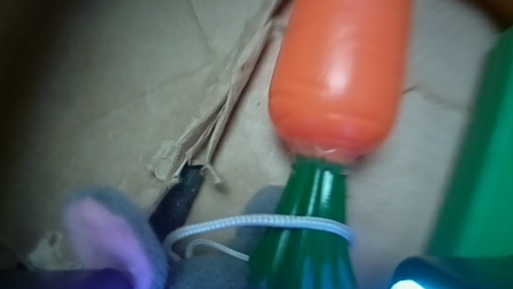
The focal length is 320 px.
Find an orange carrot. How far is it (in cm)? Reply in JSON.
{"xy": [339, 69], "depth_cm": 6.5}
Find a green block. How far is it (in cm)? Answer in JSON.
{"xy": [505, 206], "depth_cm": 6.7}
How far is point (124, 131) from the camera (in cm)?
9.5
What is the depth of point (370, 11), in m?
0.066
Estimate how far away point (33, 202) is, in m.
0.098
